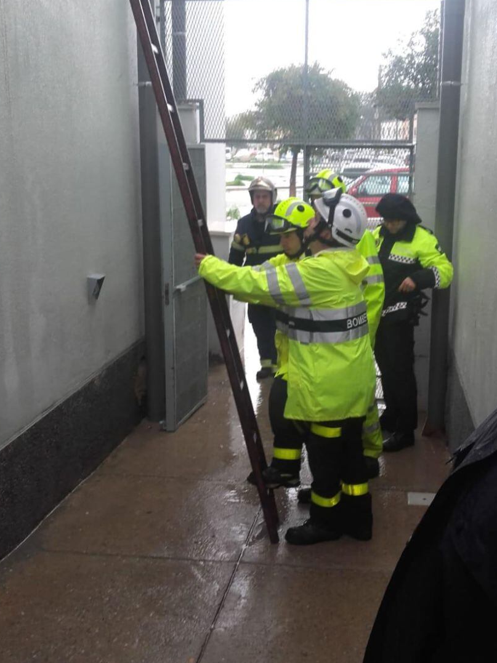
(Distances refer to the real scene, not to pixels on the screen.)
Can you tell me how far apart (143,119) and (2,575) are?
3.38m

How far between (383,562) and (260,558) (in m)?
0.65

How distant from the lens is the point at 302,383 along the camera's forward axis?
4297 millimetres

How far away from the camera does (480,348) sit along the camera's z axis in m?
4.34

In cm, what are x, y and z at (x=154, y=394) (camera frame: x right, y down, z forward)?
(-74, 50, 644)

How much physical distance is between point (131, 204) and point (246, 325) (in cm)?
422

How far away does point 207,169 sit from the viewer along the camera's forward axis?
30.7 ft

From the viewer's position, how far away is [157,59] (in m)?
4.31

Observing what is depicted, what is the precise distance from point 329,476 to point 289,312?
92 cm

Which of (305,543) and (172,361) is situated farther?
(172,361)

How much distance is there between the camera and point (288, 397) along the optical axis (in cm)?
438

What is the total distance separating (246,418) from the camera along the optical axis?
4423 mm

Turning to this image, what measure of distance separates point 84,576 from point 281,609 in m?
1.02

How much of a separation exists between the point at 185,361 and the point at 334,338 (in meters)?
2.37

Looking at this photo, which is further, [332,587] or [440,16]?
[440,16]

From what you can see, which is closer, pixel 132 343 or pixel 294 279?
pixel 294 279

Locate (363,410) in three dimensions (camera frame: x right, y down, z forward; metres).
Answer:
(0.62, 0.42, 4.36)

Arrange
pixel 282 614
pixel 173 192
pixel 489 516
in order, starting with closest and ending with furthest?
1. pixel 489 516
2. pixel 282 614
3. pixel 173 192

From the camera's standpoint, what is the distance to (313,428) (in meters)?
4.41

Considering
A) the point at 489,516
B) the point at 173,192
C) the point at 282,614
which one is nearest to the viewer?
the point at 489,516

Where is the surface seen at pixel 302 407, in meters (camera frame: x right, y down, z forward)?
(0.29, 0.41, 4.31)

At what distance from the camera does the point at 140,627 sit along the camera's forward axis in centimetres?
368

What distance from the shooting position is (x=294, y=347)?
436cm
